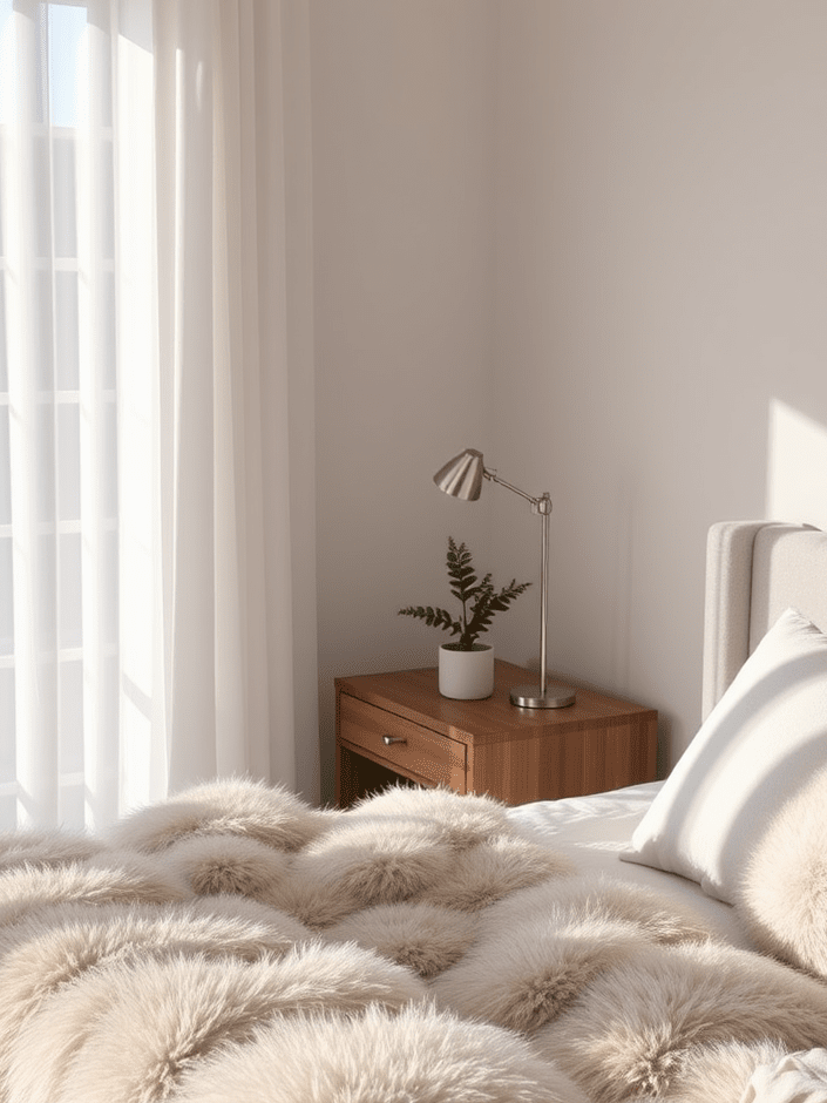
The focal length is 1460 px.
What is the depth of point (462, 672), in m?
3.312
